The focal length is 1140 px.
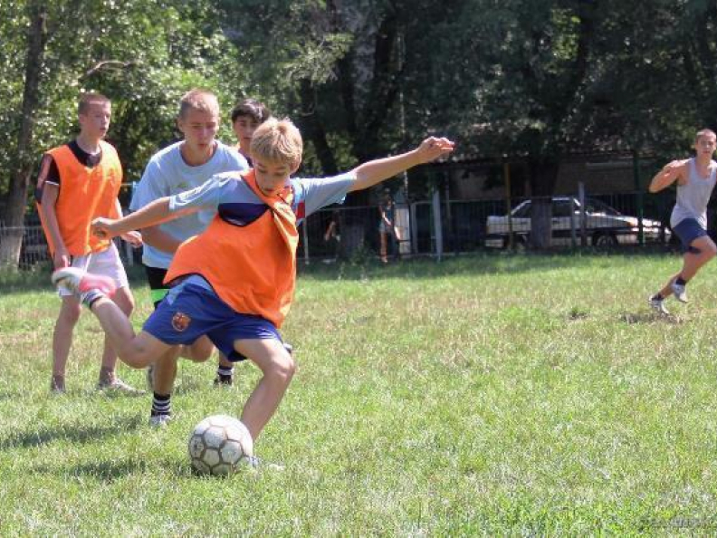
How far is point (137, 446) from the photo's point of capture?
598 cm

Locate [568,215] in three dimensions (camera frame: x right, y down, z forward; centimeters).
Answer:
(515, -132, 2792)

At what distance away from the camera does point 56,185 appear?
800 centimetres

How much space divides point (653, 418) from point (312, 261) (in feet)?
74.0

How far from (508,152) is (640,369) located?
21.9 m

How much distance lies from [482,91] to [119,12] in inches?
335

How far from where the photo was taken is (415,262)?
25762mm

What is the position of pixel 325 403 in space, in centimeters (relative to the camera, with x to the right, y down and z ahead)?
(-21, 84, 715)

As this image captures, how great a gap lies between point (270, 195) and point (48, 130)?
21.9 m

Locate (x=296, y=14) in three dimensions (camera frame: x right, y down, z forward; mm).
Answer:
(-1412, -5781, 25989)

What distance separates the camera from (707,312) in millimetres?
11505

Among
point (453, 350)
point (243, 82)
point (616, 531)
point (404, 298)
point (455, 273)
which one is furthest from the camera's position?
point (243, 82)

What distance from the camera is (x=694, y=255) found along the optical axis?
1175 centimetres

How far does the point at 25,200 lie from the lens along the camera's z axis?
95.6 ft

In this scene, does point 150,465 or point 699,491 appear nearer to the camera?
point 699,491

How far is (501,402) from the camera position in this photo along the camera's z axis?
6888mm

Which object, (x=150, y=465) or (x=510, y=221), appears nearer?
(x=150, y=465)

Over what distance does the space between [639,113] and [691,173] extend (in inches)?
645

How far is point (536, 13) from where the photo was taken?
25409 mm

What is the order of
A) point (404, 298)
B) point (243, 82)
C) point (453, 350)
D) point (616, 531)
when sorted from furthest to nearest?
point (243, 82), point (404, 298), point (453, 350), point (616, 531)

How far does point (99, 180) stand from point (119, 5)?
1907 centimetres

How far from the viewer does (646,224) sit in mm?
27197

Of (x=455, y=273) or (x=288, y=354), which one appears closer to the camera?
(x=288, y=354)
